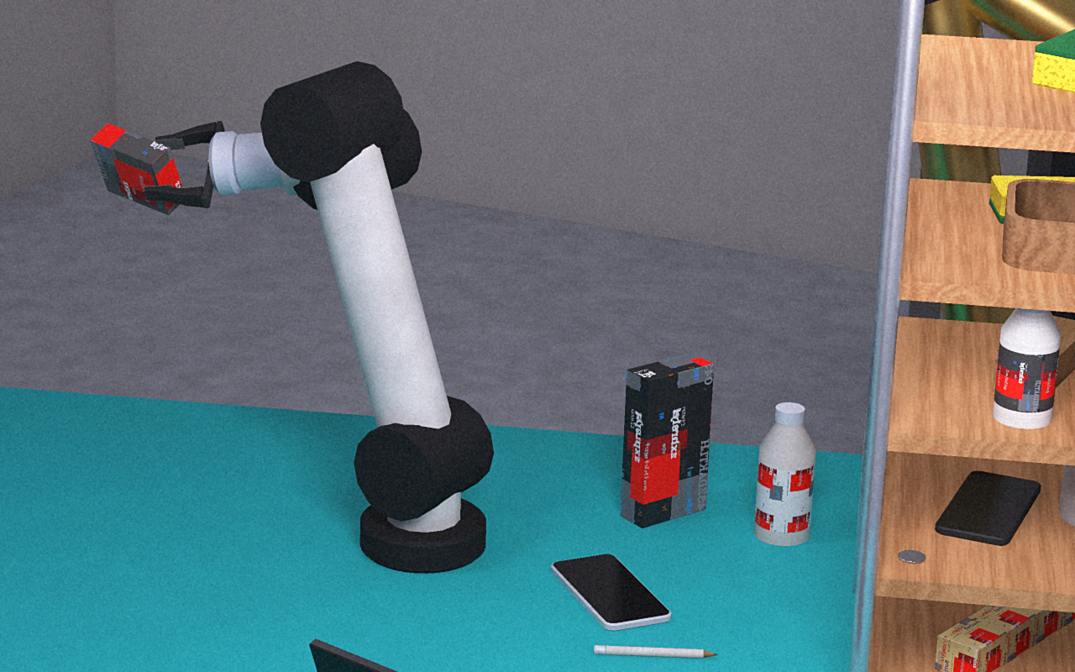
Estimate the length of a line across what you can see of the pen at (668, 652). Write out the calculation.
Physical span ≈ 11.6 cm
Edges: (594, 649), (716, 654)
Span in pixels = sqrt((716 - 594)^2 + (654 - 649)^2) = 122 px
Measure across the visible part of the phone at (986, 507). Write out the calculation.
Physical span ≈ 7.0 cm
Edges: (951, 500), (1026, 515)
Span in pixels = sqrt((1026 - 951)^2 + (515 - 500)^2) = 76 px
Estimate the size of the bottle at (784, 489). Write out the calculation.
Physical span ≈ 15.1 cm
Edges: (780, 545), (791, 402)
Span in pixels = sqrt((791 - 780)^2 + (545 - 402)^2) = 143 px
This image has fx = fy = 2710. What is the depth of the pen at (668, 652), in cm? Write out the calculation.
Depth = focal length * physical span / span in pixels = 2710 * 11.6 / 122 = 257.7 cm
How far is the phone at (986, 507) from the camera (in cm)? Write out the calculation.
Depth = focal length * physical span / span in pixels = 2710 * 7.0 / 76 = 249.6 cm
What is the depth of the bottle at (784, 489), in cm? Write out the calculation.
Depth = focal length * physical span / span in pixels = 2710 * 15.1 / 143 = 286.2 cm
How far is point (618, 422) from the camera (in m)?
4.759
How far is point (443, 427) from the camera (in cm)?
271.5
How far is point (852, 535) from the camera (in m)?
2.840
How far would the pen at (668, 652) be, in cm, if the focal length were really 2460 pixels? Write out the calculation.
Depth = focal length * physical span / span in pixels = 2460 * 11.6 / 122 = 233.9 cm
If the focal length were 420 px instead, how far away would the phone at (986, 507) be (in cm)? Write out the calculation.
Depth = focal length * physical span / span in pixels = 420 * 7.0 / 76 = 38.7 cm
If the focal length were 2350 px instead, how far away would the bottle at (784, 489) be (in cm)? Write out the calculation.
Depth = focal length * physical span / span in pixels = 2350 * 15.1 / 143 = 248.1 cm
